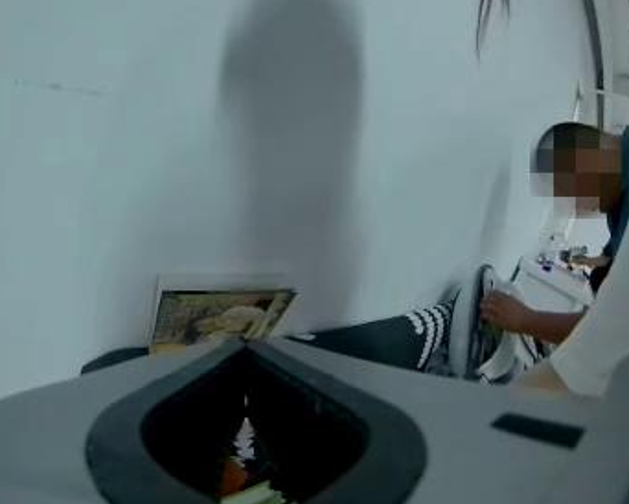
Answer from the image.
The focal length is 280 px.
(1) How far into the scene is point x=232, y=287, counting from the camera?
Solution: approximately 17.0 inches
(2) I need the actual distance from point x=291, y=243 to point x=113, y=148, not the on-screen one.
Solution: approximately 11.9 inches
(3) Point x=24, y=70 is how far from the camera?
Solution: approximately 5.6 inches
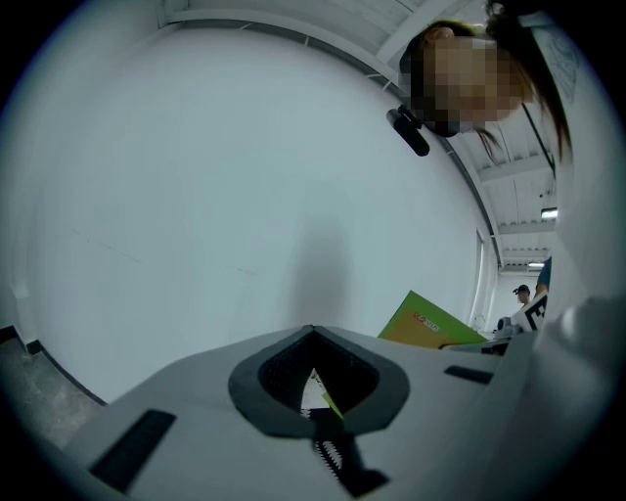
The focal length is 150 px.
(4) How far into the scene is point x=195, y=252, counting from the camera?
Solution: approximately 15.2 inches
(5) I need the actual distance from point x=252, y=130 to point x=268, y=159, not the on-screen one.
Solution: approximately 6.0 inches
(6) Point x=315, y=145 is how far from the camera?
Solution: approximately 21.7 inches
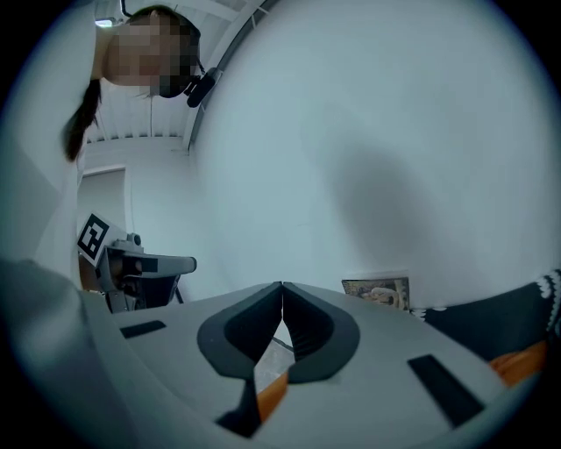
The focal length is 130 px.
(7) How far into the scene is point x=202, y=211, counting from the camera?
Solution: approximately 69.2 inches
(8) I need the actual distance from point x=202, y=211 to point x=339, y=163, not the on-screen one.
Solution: approximately 75.4 inches
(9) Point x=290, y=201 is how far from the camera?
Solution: approximately 22.9 inches
